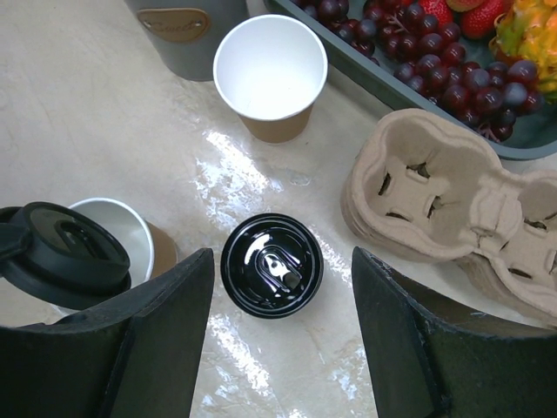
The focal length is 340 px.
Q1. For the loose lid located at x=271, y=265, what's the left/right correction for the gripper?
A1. left: 0.4 inches

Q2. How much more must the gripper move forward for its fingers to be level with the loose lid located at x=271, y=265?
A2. 3.0 inches

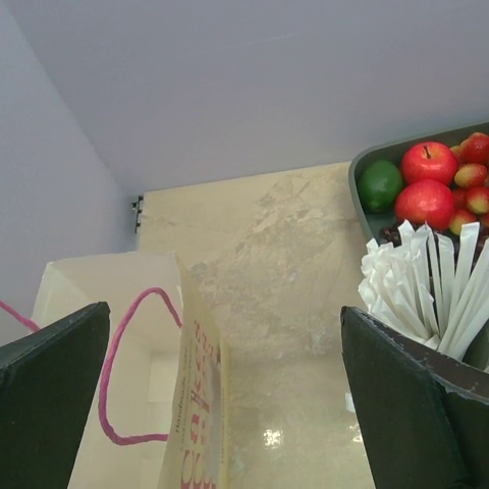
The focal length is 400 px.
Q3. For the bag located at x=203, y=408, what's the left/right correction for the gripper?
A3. left: 1.1 inches

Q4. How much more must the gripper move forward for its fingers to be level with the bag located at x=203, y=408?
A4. 1.7 inches

